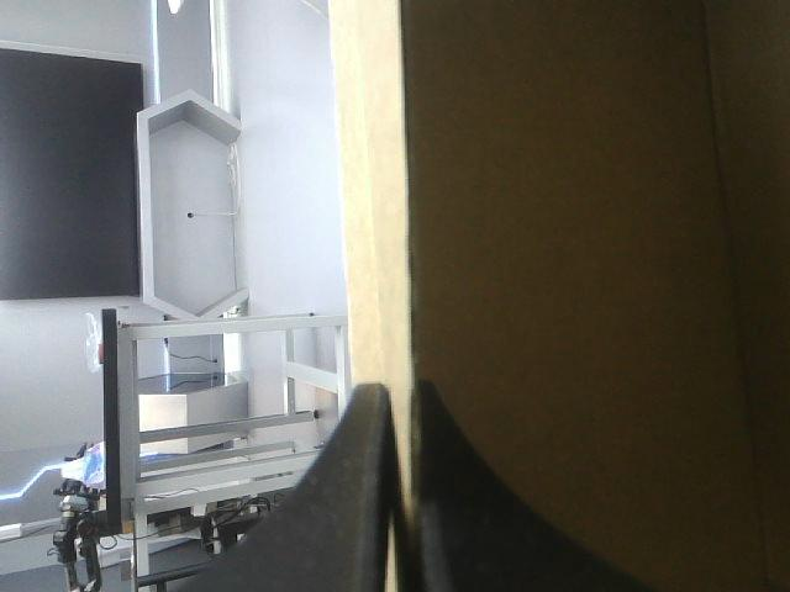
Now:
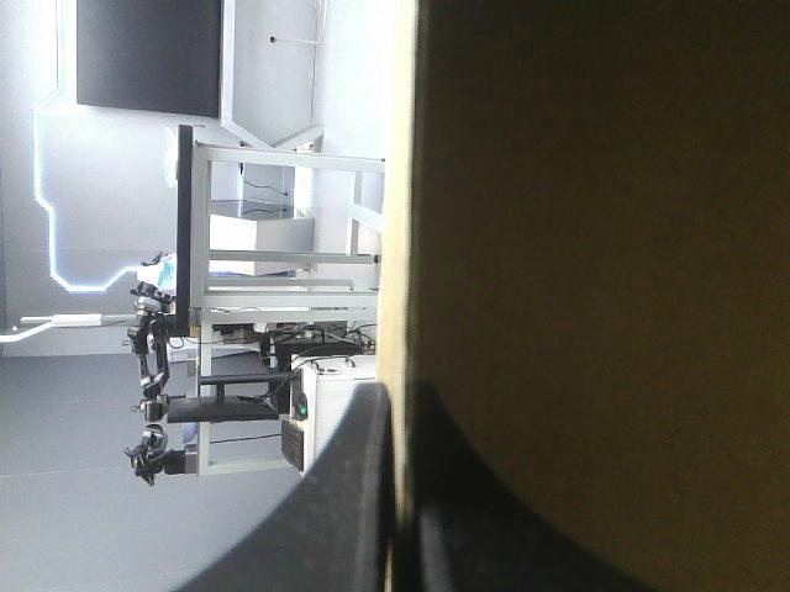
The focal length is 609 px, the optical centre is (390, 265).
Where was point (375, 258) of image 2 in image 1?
[315, 413]
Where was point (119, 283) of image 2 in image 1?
[39, 484]
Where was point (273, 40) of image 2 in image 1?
[190, 215]
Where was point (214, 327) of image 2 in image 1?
[148, 518]
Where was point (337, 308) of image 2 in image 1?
[281, 475]
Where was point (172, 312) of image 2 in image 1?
[101, 508]
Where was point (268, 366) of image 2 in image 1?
[212, 554]
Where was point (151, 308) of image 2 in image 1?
[77, 508]
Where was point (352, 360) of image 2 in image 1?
hidden
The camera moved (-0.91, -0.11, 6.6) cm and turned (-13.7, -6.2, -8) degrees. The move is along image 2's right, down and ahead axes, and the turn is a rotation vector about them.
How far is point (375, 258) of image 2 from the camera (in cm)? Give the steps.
Match in image 1: (315, 413)
Lens distortion: small
Corrected for the turn = (315, 413) rotated by (13.7, 6.2, 8) degrees = (373, 257)
Disparity in x = 373 − 375 = -2 px, too small to triangulate
Estimated depth ≈ 343.1 cm
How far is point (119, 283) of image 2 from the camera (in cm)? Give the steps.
Match in image 1: (39, 484)
Lens distortion: small
Corrected for the turn = (39, 484) rotated by (13.7, 6.2, 8) degrees = (120, 282)
Disparity in x = 120 − 119 = 1 px, too small to triangulate
Estimated depth ≈ 498.2 cm
